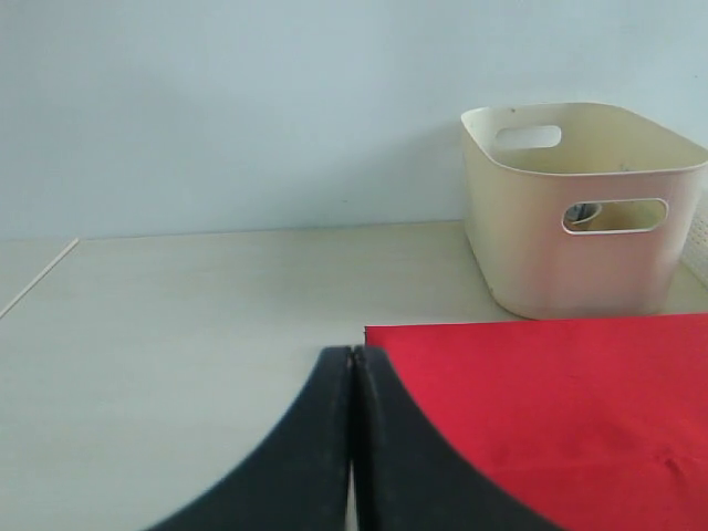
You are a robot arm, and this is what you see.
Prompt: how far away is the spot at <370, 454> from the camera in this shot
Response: Around 7.9 centimeters.

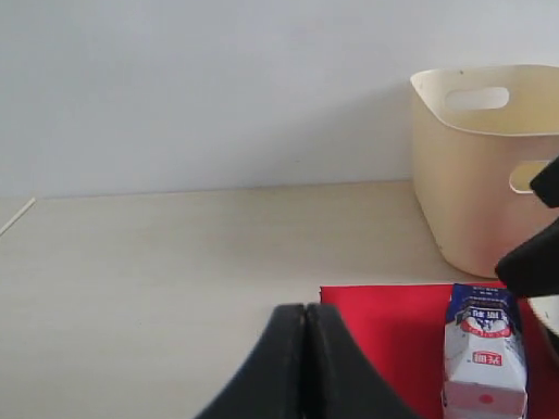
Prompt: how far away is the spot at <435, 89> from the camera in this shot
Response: Around 65.6 centimeters.

